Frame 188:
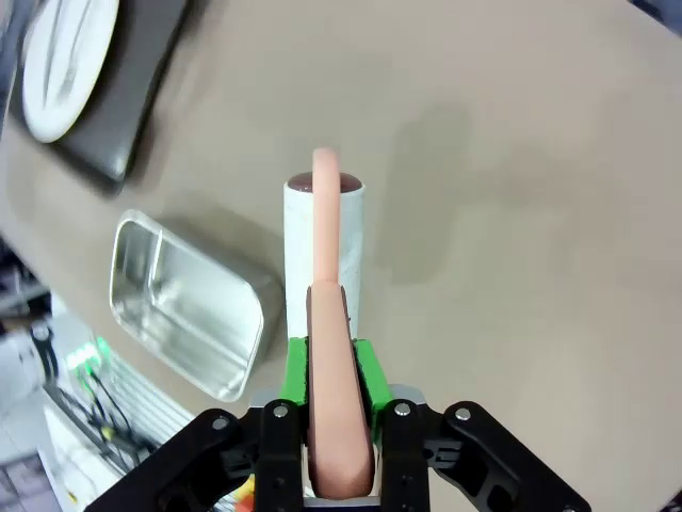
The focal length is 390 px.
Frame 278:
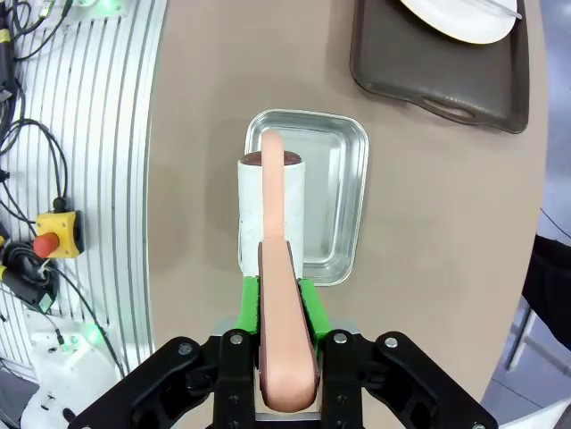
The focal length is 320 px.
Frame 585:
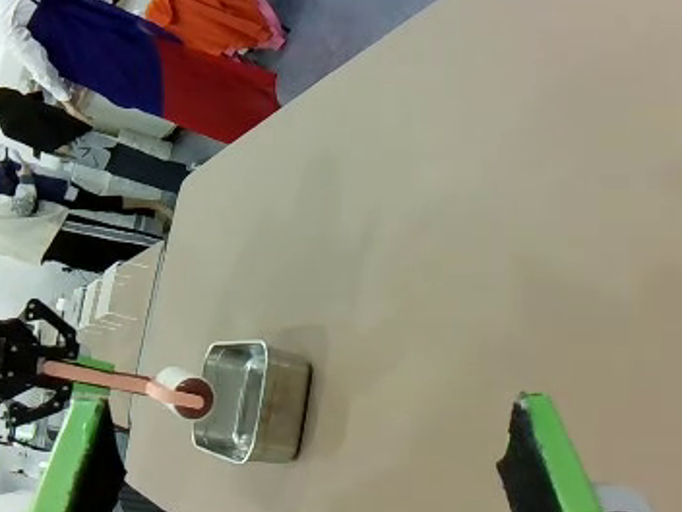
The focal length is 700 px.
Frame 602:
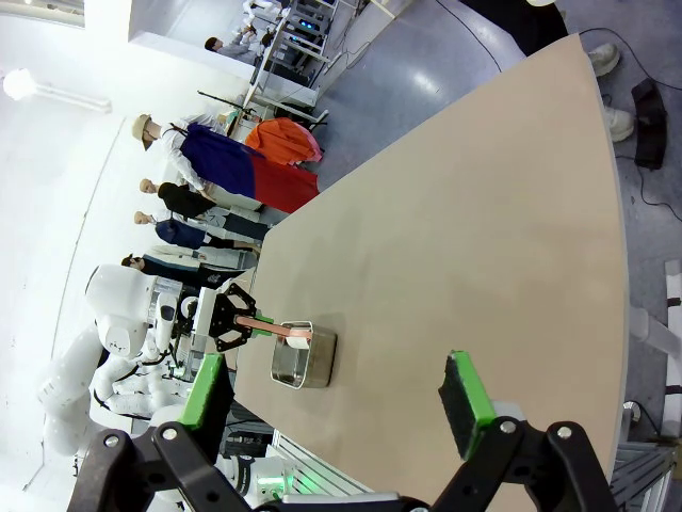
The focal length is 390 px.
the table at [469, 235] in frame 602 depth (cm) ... 47.3
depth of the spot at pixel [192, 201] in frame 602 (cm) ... 365.3
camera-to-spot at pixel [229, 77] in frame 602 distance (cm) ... 376.8
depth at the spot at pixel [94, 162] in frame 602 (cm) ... 392.5
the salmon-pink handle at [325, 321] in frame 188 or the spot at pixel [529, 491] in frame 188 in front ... spot at pixel [529, 491] in frame 188
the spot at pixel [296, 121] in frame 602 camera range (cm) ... 419.4
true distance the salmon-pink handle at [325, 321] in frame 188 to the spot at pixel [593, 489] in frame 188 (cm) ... 37.3
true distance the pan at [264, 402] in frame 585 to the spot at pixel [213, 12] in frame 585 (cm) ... 310.5
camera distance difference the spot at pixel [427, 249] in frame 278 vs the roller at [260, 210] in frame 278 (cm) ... 22.9
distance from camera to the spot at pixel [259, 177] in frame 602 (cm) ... 248.6
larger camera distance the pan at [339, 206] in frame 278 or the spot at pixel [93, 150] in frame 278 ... spot at pixel [93, 150] in frame 278
